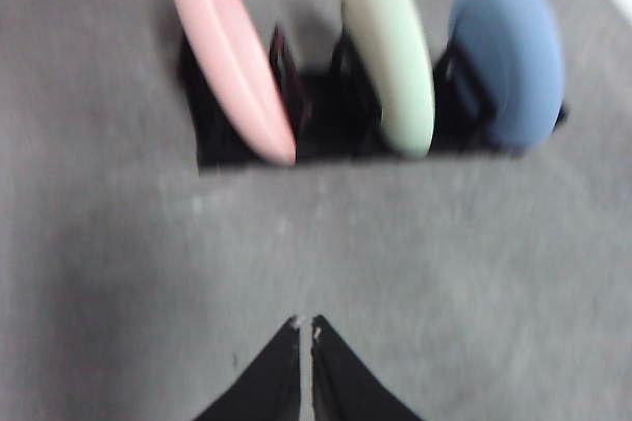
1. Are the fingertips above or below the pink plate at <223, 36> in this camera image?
In the camera image, the fingertips are below the pink plate at <223, 36>.
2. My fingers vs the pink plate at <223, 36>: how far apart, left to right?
Should be 52 millimetres left.
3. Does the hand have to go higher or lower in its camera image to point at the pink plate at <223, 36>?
Should be up.
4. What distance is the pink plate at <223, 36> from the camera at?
The pink plate at <223, 36> sits about 289 millimetres away.
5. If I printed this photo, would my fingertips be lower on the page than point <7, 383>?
No.
